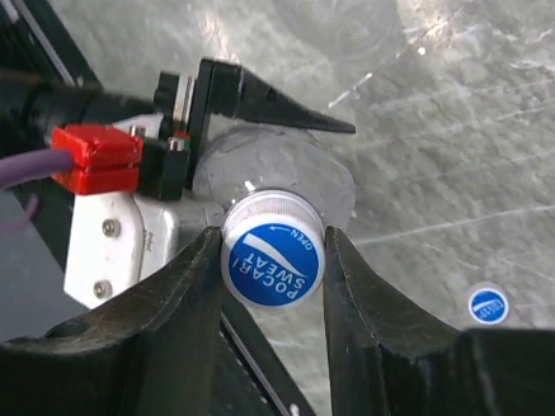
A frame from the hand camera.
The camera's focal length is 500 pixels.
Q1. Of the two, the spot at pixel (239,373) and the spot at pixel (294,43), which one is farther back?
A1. The spot at pixel (294,43).

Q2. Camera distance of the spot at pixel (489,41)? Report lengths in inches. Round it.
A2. 14 inches.

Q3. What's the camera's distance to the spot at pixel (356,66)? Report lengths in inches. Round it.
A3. 16 inches.

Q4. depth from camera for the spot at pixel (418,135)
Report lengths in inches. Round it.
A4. 15 inches.

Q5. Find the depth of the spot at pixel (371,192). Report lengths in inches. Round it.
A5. 16 inches.

